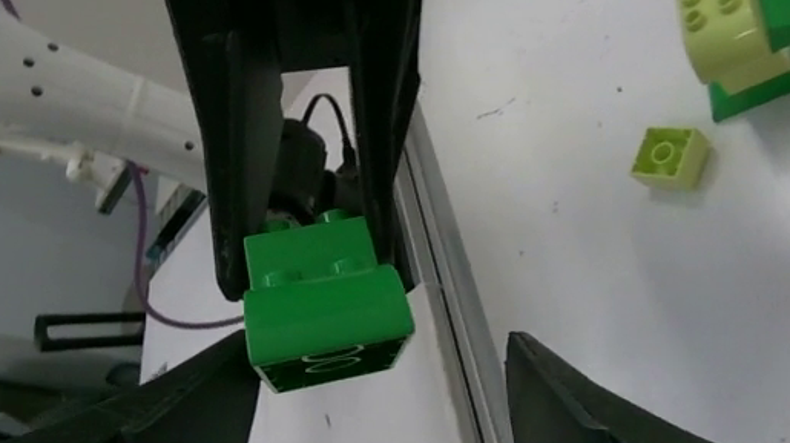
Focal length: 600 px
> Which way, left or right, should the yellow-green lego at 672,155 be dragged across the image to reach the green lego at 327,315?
left
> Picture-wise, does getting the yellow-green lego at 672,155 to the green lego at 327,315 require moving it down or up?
down
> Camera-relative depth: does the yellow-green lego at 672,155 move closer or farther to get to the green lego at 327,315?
closer
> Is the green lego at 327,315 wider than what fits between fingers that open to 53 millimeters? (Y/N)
N
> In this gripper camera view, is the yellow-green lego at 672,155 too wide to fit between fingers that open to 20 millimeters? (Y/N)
Y
